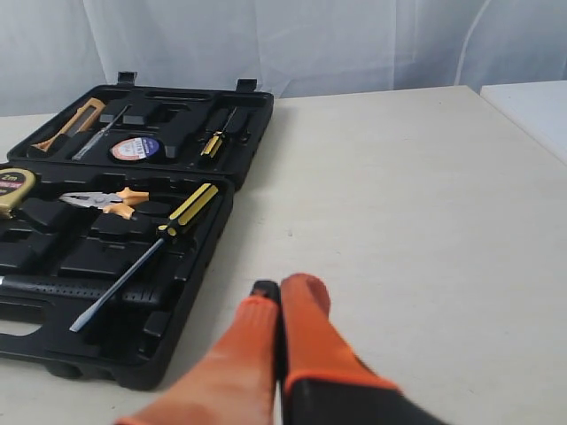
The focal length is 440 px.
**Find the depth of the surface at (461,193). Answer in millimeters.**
Approximately 473 mm.

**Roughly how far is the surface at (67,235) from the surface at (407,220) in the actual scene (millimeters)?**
Around 324 mm.

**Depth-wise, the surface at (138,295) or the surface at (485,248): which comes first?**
It looks like the surface at (138,295) is nearer.

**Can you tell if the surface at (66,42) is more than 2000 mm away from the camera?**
no

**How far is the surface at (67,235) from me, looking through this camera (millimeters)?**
It's about 406 mm away.

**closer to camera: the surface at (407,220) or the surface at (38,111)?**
The surface at (407,220), it seems.

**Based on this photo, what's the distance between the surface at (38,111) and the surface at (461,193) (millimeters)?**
About 720 mm, straight-line.

